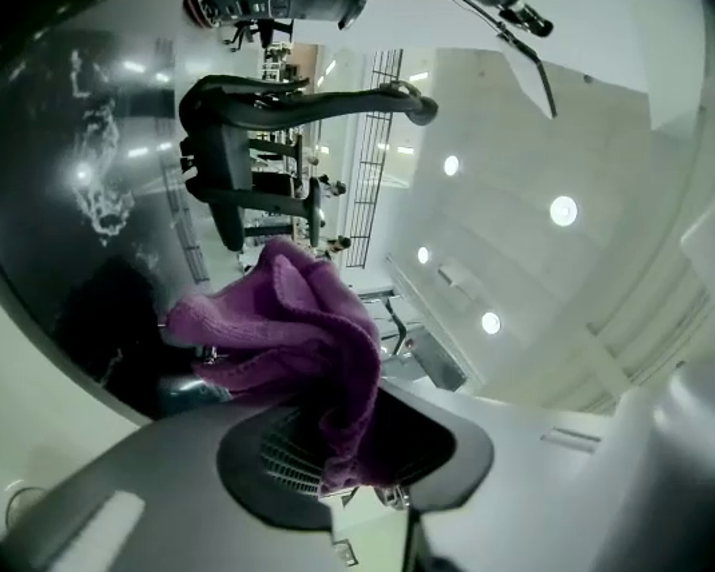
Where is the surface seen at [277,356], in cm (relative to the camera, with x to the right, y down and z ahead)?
(-4.0, 3.6, 9.5)

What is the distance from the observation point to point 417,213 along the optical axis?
19.544 ft

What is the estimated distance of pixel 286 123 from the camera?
0.429 meters

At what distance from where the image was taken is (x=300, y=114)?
423 millimetres

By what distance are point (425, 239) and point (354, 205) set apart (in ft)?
7.843

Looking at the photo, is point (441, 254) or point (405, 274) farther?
point (405, 274)

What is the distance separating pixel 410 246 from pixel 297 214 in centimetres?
634.9

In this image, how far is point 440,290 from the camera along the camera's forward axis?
548.8 cm

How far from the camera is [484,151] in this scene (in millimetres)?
3669

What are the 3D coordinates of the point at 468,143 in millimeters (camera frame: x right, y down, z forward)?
(2709, -3399, 3917)

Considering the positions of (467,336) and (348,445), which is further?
(467,336)

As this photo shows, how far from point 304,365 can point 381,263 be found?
7.477 m

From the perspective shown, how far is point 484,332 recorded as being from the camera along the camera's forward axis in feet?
13.809

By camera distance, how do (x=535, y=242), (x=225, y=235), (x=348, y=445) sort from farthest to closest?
(x=535, y=242) → (x=225, y=235) → (x=348, y=445)

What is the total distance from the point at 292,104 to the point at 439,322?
19.137 feet

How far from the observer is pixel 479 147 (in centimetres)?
374.0

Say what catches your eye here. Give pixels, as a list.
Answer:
- bunched cloth (292,333)

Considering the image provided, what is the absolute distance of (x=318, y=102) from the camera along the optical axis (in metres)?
0.422
